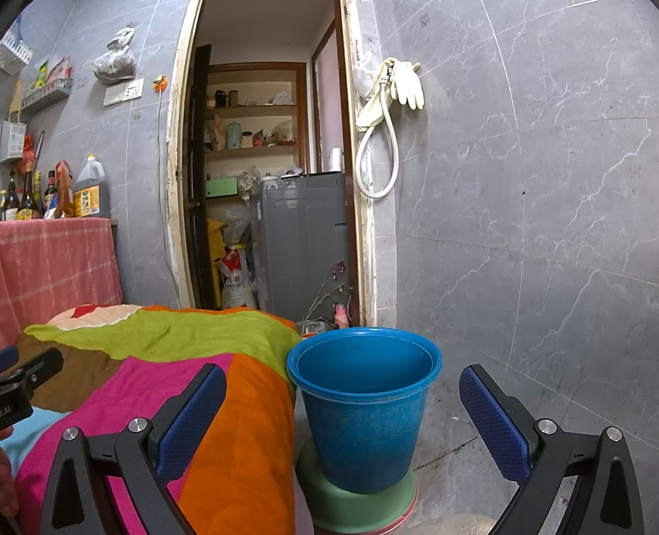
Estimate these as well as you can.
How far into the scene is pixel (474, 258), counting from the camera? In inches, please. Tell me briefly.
About 27.6 inches from the camera.

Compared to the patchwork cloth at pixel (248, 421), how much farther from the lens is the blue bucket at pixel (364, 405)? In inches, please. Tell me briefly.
Just about 3.9 inches.

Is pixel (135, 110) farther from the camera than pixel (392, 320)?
no

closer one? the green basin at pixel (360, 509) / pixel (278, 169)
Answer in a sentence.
I'd say the green basin at pixel (360, 509).

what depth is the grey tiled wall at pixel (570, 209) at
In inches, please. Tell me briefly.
Looks like 15.7 inches.

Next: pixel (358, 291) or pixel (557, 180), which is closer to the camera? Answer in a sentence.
Pixel (557, 180) is nearer.

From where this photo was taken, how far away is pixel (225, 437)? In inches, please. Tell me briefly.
8.3 inches from the camera.

